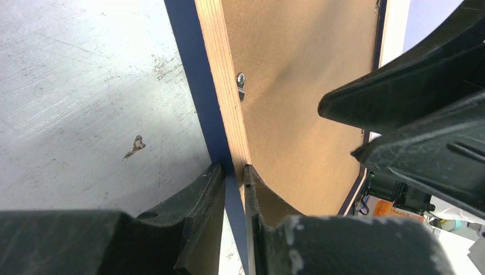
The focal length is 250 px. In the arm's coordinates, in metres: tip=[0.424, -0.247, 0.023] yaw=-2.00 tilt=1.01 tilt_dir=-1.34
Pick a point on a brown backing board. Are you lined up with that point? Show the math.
Brown backing board: at (302, 41)
Spot straight below the gripper: (232, 168)
Gap right in the picture ~ 0.086 m
Gap up in the picture ~ 0.074 m
Picture right, in the arm's axes = (cos(yaw), sin(yaw)) = (cos(-2.00), sin(-2.00)) = (-0.416, -0.909)
Picture up, in the arm's axes = (-sin(yaw), cos(yaw)) = (0.909, -0.416)
Move = gap right * picture right + gap up * picture up = 0.086 * (-0.416, -0.909) + 0.074 * (0.909, -0.416) = (0.031, -0.109) m
New position = tip + move = (0.424, -0.247) + (0.031, -0.109) = (0.455, -0.356) m
Distance to move = sqrt(0.031**2 + (-0.109)**2) = 0.113 m
Lined up (within 0.02 m)? 0.113 >= 0.02, so no
